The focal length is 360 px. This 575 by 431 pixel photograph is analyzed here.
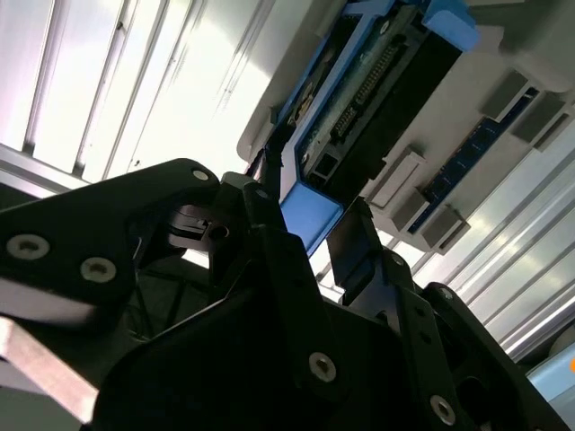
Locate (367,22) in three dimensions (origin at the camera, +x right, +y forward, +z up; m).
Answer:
(0.033, 0.142, 0.077)

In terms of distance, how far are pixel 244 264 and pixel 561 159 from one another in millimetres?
331

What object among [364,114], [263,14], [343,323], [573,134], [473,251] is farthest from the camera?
[473,251]

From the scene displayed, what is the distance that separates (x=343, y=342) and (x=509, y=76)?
268 mm

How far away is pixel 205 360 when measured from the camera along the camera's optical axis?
2.52 inches

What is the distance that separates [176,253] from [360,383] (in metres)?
0.060

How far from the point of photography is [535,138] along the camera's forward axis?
10.29 inches

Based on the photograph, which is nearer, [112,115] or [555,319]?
[112,115]

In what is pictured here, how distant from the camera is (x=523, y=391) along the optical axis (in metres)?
0.085

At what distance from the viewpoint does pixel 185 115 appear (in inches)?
10.97

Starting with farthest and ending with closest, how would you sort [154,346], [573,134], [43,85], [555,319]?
[555,319] → [573,134] → [43,85] → [154,346]

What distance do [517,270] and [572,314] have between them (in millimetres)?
101

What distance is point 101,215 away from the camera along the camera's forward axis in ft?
0.248

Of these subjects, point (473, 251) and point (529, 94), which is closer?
point (529, 94)

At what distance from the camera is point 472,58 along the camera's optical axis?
25.5 centimetres

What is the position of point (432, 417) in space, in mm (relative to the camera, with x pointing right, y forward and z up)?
(26, 64, -37)

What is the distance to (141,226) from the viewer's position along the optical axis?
0.278 ft

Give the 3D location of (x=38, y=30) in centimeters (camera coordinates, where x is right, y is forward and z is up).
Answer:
(-17.4, 24.7, 12.8)

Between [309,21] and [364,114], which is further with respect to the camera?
[309,21]

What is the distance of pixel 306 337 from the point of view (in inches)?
2.66

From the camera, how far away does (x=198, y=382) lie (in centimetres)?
6.0

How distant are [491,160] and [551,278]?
0.172 meters

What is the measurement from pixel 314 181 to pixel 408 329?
6.9 centimetres
